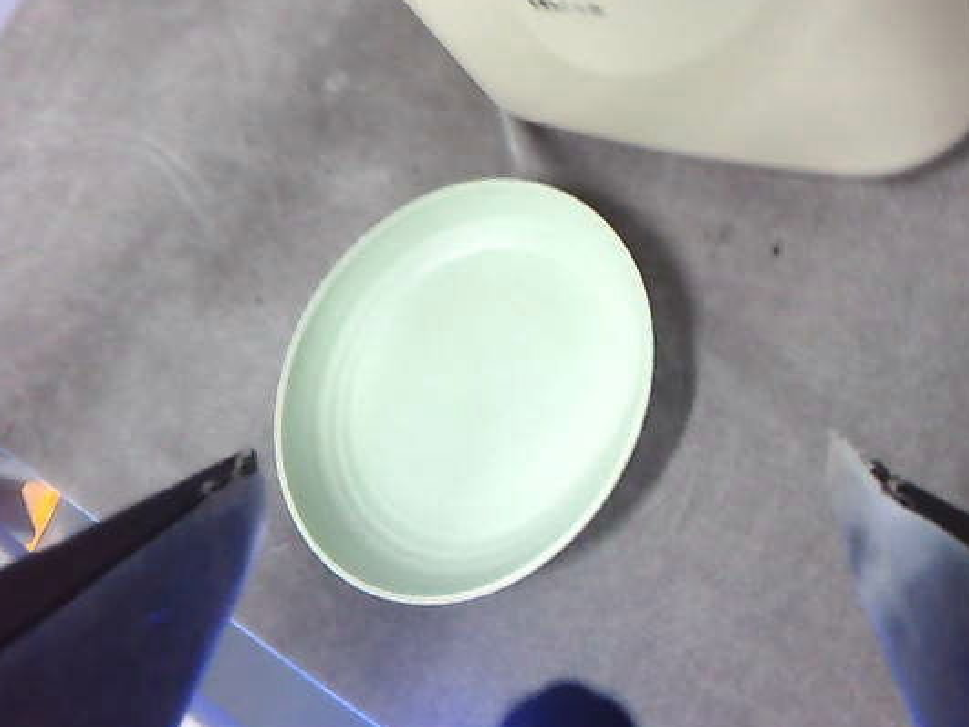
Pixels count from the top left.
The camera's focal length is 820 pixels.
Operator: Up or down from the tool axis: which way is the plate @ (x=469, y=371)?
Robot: down
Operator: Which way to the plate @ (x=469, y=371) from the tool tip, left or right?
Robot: left
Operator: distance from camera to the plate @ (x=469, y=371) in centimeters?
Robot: approximately 39.3 centimeters
